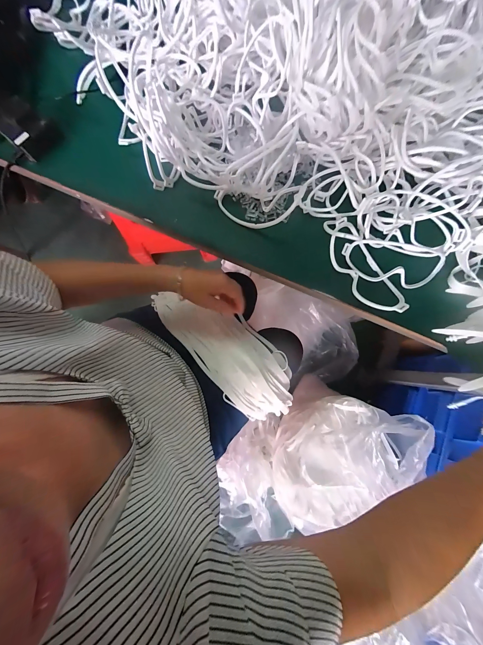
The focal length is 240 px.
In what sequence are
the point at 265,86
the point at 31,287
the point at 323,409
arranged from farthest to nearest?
the point at 323,409
the point at 265,86
the point at 31,287

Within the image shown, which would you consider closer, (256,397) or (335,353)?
(256,397)

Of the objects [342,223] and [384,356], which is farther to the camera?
[384,356]

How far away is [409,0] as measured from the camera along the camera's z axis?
0.311m

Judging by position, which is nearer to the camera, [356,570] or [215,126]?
[356,570]

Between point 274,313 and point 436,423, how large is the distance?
0.628 m

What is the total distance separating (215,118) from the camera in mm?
418

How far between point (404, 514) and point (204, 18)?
71.3 centimetres

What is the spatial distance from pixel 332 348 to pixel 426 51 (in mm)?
866

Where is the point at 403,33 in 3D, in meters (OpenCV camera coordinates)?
(0.221, -0.394, 0.331)

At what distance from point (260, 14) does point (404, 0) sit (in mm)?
185

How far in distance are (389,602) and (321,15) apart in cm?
66.0

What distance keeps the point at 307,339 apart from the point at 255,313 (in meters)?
0.242

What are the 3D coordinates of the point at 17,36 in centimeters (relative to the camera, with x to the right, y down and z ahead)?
(-43.3, -55.0, 46.7)

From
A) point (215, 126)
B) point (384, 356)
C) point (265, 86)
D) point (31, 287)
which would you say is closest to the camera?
point (31, 287)

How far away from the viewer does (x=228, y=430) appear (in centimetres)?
52.7

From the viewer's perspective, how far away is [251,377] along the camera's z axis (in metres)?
0.470

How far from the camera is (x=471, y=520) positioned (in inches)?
9.44

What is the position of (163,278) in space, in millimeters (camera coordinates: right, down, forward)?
(-121, -69, 377)

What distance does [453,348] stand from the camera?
2.631 feet

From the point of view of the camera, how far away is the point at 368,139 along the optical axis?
0.351m

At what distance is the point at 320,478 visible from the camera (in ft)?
2.283

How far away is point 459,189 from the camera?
0.362 metres
